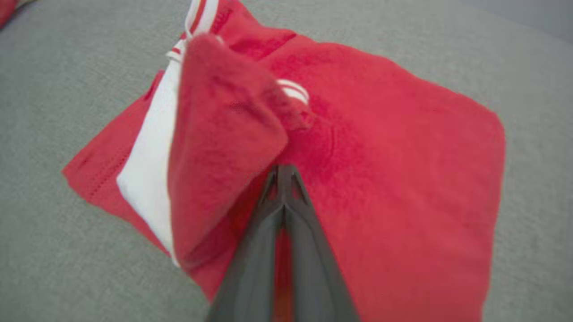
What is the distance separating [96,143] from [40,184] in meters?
0.04

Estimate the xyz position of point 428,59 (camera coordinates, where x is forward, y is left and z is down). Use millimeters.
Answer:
(173, -115, -80)

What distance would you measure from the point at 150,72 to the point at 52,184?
9.6cm

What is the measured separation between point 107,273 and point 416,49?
26.0cm

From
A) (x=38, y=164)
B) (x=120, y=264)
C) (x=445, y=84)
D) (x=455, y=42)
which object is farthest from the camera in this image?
(x=455, y=42)

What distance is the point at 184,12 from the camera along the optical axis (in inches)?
7.58

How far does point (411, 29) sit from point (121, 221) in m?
0.26

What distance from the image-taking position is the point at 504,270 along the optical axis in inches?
4.39

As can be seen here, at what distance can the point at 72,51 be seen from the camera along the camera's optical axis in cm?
17.0

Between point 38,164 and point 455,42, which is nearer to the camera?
point 38,164

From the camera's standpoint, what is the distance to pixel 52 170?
5.17 inches

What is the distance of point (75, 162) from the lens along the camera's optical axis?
0.13 metres

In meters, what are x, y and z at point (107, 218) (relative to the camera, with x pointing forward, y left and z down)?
(0.121, 0.101, 0.034)

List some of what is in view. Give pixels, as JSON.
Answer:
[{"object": "garment", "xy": [380, 156]}]

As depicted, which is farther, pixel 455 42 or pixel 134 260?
pixel 455 42

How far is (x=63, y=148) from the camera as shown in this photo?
0.449 feet

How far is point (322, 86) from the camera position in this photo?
0.473 feet

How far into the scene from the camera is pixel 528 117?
15.5cm
